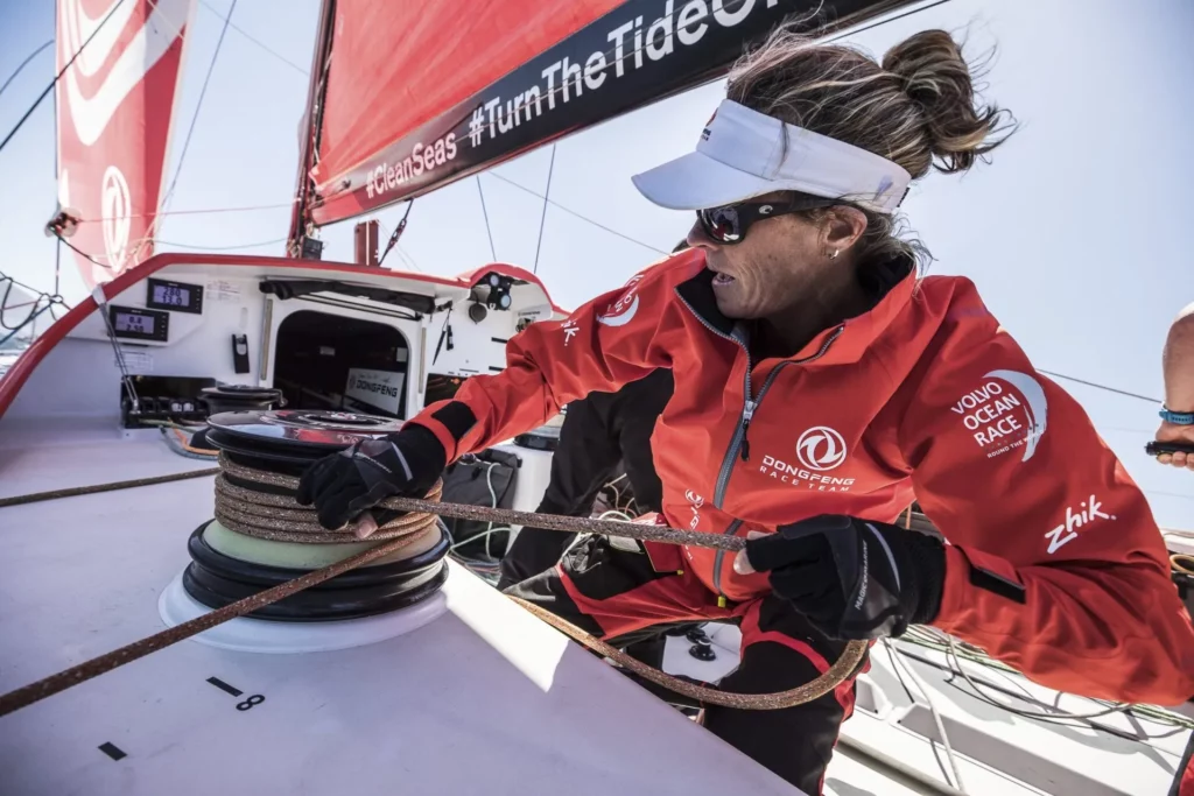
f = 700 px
<question>Distance of the jacket zipper near column 745, row 424 from the lens?</question>
<answer>Roughly 73.6 centimetres.</answer>
<question>camera to the winch near column 297, row 539 distance pls</question>
<answer>Around 66.5 centimetres.</answer>
<question>If you measured straight from point column 1030, row 550 to the jacket zipper near column 745, row 424 with a ruler, what would you get?</question>
<answer>About 27.4 centimetres apart.</answer>
<question>Estimate the camera's range to the white visor cap near column 772, row 166.</question>
<answer>Looks like 62.5 centimetres.</answer>
